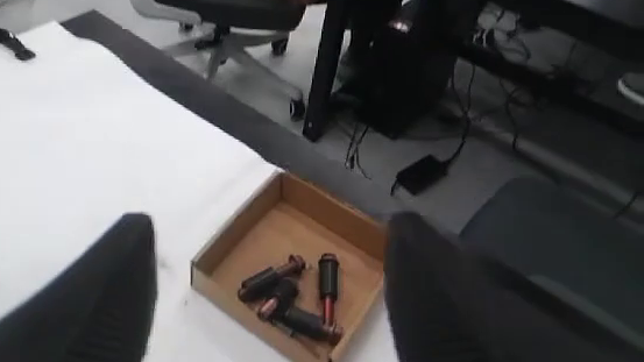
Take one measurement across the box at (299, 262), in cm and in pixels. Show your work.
Physical size ≈ 16.4 cm
Edges: (250, 332), (342, 203)
Size in the image = √((342 − 250)² + (332 − 203)²) = 158 px
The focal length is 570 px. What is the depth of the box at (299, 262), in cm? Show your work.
Distance from the camera = focal length × physical size ÷ size in the image = 570 × 16.4 ÷ 158 = 59.2 cm
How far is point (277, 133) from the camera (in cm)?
74.6
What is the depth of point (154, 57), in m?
0.838
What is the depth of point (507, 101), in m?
2.098
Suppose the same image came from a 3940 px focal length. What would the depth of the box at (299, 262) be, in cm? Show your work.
Distance from the camera = focal length × physical size ÷ size in the image = 3940 × 16.4 ÷ 158 = 409.0 cm
